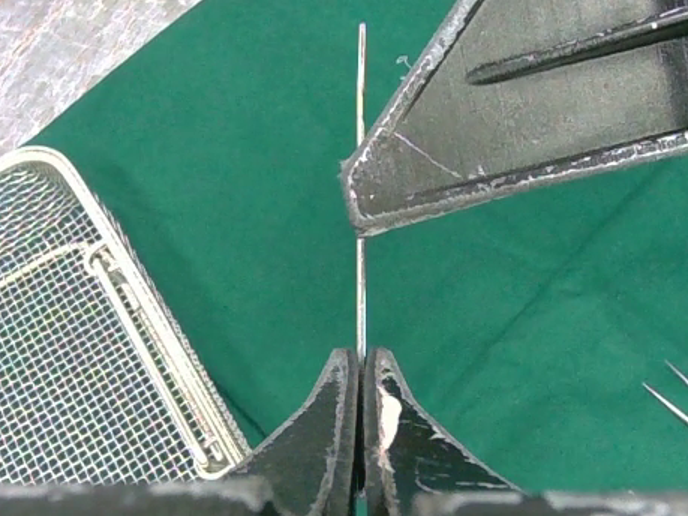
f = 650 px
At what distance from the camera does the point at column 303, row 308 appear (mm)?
357

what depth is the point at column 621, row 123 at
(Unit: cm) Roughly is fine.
13

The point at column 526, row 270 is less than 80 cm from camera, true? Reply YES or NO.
YES.

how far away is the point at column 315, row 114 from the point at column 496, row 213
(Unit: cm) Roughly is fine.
13

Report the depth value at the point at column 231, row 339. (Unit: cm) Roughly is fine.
35

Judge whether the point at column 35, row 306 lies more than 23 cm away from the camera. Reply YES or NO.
YES.

